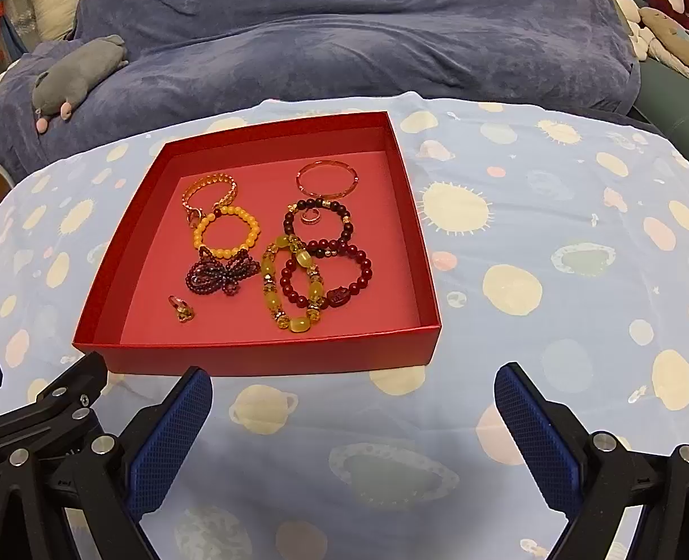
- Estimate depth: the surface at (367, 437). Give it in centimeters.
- 19 centimeters.
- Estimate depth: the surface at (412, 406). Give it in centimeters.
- 20 centimeters.
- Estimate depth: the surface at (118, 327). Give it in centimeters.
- 24 centimeters.
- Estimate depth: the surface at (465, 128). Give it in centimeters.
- 37 centimeters.
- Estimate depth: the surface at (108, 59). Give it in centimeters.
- 86 centimeters.
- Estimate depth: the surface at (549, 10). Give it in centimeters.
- 76 centimeters.
